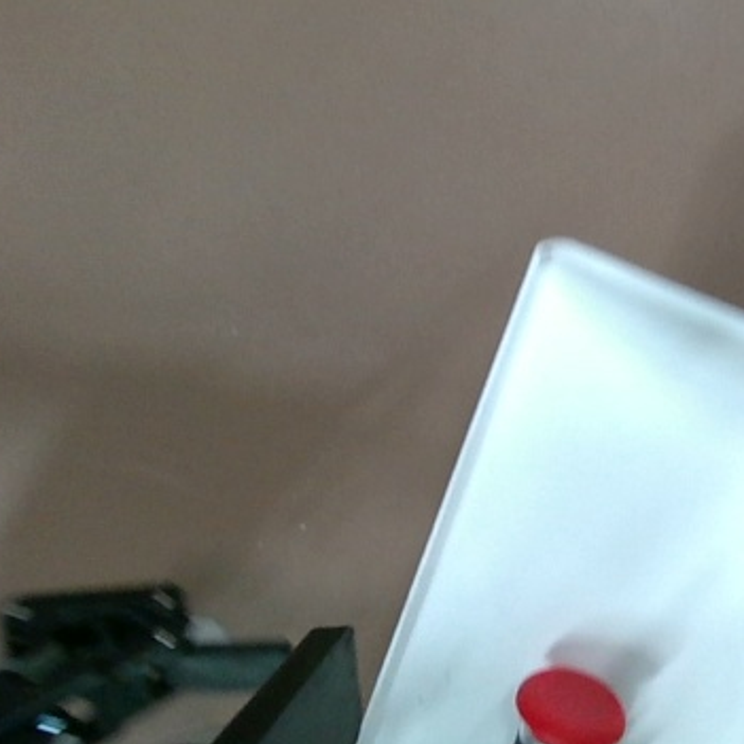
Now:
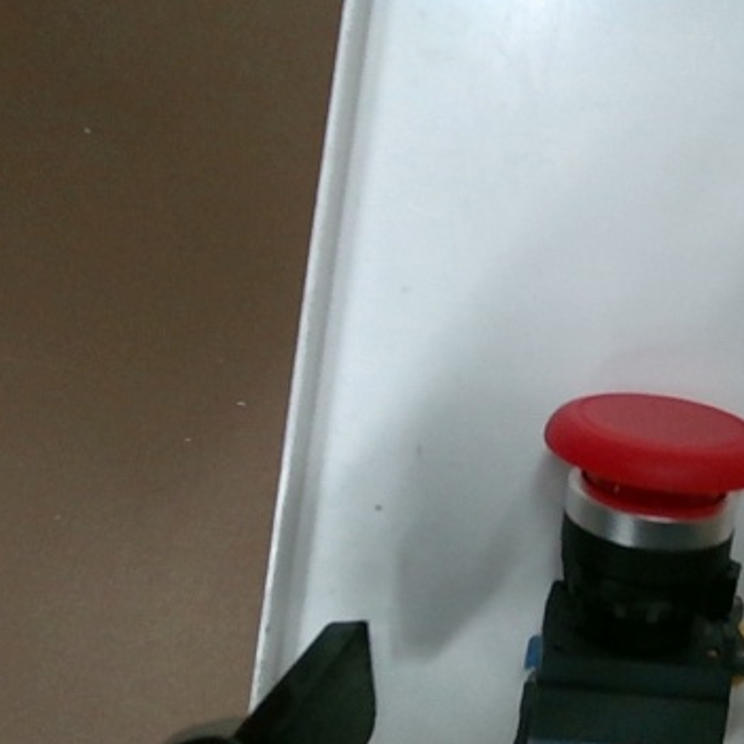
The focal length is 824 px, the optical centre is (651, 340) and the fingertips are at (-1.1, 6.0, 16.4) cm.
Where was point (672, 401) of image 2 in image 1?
[583, 680]
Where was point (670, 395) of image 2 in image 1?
[582, 672]
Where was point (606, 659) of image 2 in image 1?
out of view
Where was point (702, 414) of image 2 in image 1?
[596, 689]
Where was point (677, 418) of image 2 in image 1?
[582, 693]
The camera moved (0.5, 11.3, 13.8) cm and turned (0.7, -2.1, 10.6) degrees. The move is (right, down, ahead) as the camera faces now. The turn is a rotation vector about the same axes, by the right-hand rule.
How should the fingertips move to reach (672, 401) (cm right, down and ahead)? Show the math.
Same point in image 1: (583, 680)
Lens distortion: small
With the camera's turn undone = (583, 680) rotated by (-0.7, 2.1, -10.6) degrees = (678, 695)
Disparity in y = 695 − 401 = 294 px
Pixels from centre = 695 − 340 = 355 px
Depth = (focal length × move down − pixels from centre × move ahead) ÷ disparity = (824 × 11.3 − 355 × 13.8) ÷ 294 = (9311.2 − 4899) ÷ 294 = 4412.2 ÷ 294 = 15.0 cm
Right of the camera = (x − centre x) × depth ÷ focal length = (672 − 651) × 15.0 ÷ 824 = 0.4 cm
Down from the camera = (y − centre y) × depth ÷ focal length = (401 − 340) × 15.0 ÷ 824 = 1.1 cm
From the fingertips = (right, down, depth) − fingertips = (0.4, 1.1, 15.0) − (-1.1, 6.0, 16.4) = (1.5, -4.9, -1.4) cm
Would closing now pinch that exact spot? no
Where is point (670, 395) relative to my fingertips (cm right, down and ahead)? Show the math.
Same point in image 1: (582, 672)
Lens distortion: small
With the camera's turn undone = (582, 672) rotated by (-0.7, 2.1, -10.6) degrees = (675, 688)
Disparity in y = 688 − 395 = 293 px
Pixels from centre = 688 − 340 = 348 px
Depth = (focal length × move down − pixels from centre × move ahead) ÷ disparity = (824 × 11.3 − 348 × 13.8) ÷ 293 = (9311.2 − 4802.4) ÷ 293 = 4508.8 ÷ 293 = 15.4 cm
Right of the camera = (x − centre x) × depth ÷ focal length = (670 − 651) × 15.4 ÷ 824 = 0.4 cm
Down from the camera = (y − centre y) × depth ÷ focal length = (395 − 340) × 15.4 ÷ 824 = 1.0 cm
From the fingertips = (right, down, depth) − fingertips = (0.4, 1.0, 15.4) − (-1.1, 6.0, 16.4) = (1.5, -5.0, -1.0) cm
Would closing now pinch that exact spot? no
